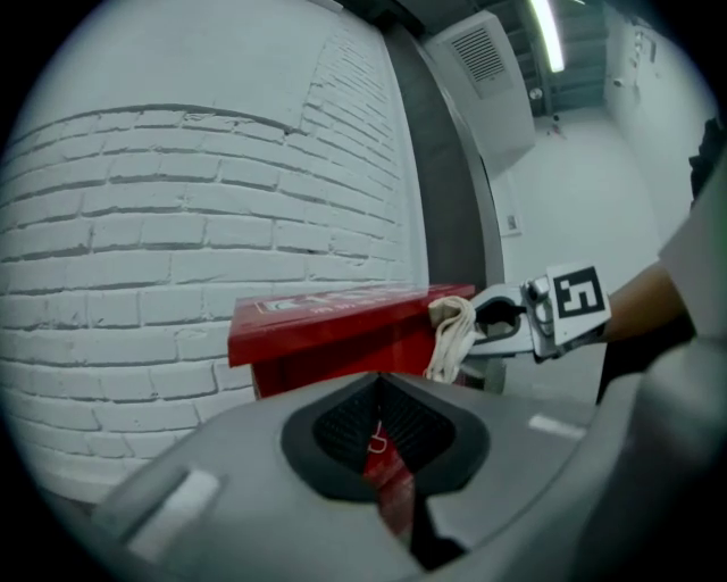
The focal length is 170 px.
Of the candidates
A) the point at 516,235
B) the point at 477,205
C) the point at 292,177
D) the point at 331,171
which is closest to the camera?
the point at 292,177

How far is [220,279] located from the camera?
0.794 feet

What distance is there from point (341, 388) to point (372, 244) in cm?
42.9

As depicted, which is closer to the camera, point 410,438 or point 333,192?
point 410,438

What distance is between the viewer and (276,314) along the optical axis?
11.9cm

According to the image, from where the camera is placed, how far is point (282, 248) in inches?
12.42

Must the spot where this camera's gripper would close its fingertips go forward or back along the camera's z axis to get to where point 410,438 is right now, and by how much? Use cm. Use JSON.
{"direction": "back", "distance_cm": 4.1}

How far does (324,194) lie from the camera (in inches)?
14.81

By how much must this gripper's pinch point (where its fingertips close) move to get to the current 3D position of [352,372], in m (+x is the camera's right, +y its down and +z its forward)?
(-0.022, 0.018, 0.028)

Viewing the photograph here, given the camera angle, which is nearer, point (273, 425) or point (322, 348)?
point (273, 425)

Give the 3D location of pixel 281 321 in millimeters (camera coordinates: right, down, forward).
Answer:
(-55, 20, 100)

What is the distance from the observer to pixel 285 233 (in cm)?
31.9

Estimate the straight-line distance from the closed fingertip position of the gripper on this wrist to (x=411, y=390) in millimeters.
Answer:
37

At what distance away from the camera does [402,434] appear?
0.076m

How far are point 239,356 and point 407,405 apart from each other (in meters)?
0.089

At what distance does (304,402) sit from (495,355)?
0.731 feet

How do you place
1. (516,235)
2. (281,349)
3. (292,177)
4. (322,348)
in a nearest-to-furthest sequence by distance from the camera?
1. (281,349)
2. (322,348)
3. (292,177)
4. (516,235)

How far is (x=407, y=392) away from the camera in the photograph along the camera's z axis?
74 millimetres

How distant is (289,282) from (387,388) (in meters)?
0.296

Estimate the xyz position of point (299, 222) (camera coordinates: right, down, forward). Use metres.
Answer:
(-0.149, -0.143, 0.338)

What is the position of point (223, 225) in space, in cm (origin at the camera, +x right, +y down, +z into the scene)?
(-26.1, -11.4, 24.2)

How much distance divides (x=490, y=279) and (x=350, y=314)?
1.708ft

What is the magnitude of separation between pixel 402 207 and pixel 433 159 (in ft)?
0.756

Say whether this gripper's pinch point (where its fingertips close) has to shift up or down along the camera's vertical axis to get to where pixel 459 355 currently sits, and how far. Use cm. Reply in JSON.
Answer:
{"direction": "down", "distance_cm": 2.1}

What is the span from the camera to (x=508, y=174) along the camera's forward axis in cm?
195.9

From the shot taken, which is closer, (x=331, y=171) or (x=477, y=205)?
(x=331, y=171)

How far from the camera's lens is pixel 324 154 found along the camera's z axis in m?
0.373
